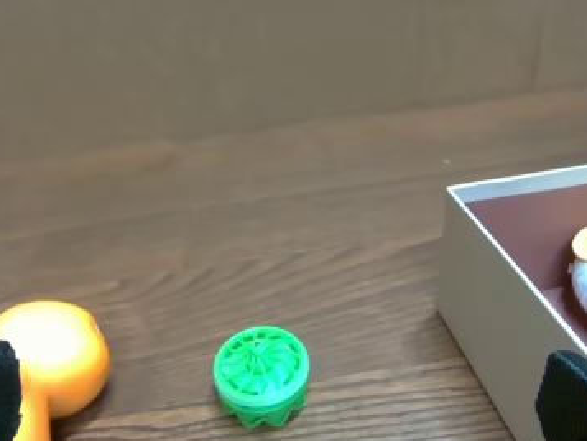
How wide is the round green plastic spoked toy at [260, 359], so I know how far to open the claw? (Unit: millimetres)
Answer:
Roughly 49 mm
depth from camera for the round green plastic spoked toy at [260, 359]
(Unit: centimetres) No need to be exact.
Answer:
Roughly 29 cm
